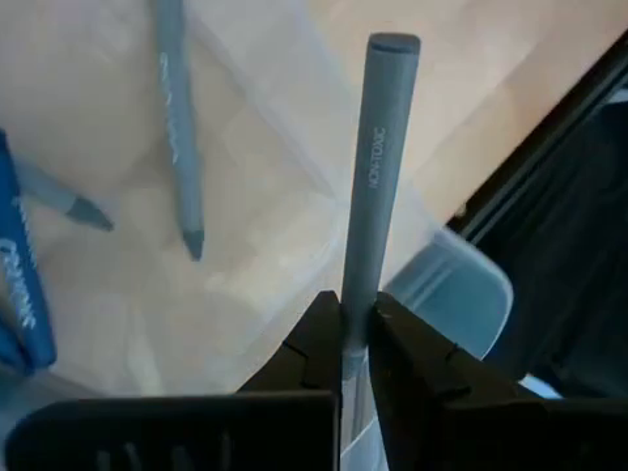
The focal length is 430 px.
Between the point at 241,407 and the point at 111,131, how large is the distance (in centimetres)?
12.0

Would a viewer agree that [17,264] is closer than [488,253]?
Yes

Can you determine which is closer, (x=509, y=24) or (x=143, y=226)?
(x=143, y=226)

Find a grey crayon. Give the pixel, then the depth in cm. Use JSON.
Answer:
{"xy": [377, 172], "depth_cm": 7.5}

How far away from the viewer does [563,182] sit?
0.27 m

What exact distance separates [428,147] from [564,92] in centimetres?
9.8

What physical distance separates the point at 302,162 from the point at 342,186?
0.02 meters

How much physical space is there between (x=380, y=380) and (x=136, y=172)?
0.10 meters

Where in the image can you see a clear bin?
(440, 280)

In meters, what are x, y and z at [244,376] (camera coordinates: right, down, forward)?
(-0.034, 0.068, 0.203)

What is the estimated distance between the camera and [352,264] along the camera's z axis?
88 millimetres

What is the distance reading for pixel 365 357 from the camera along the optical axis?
3.64 inches

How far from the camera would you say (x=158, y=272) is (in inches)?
6.21

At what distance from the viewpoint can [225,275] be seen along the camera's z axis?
0.569 ft

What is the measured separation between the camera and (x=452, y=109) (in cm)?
19.6

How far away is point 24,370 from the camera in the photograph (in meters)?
0.14

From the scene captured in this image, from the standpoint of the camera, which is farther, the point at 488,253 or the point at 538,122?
the point at 488,253

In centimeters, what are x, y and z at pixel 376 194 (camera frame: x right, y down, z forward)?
(1.1, -0.7, 7.7)

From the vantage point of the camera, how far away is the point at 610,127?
26.8cm
